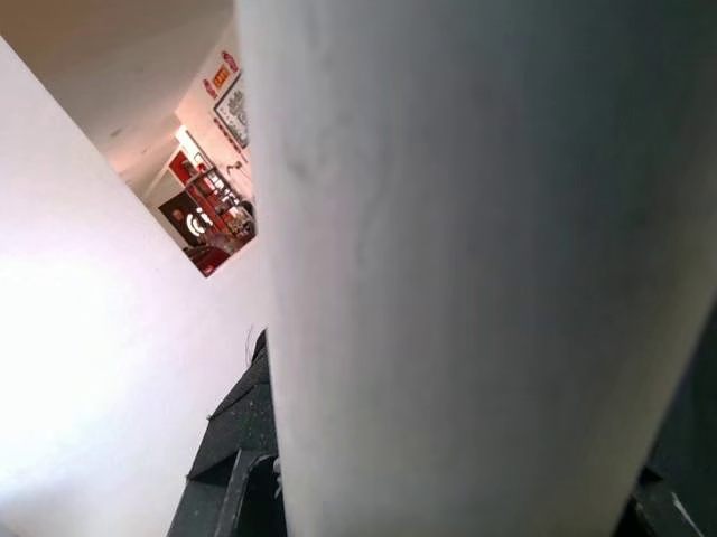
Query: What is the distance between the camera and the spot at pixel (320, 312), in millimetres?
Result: 50 mm.
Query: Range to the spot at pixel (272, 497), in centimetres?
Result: About 6.2 cm from the camera.
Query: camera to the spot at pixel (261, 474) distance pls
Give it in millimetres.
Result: The spot at pixel (261, 474) sits about 61 mm away.
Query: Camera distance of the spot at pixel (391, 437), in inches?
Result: That's 2.1 in.
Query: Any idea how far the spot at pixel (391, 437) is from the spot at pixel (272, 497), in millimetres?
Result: Estimated: 22 mm.
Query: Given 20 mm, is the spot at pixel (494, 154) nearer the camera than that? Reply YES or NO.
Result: NO
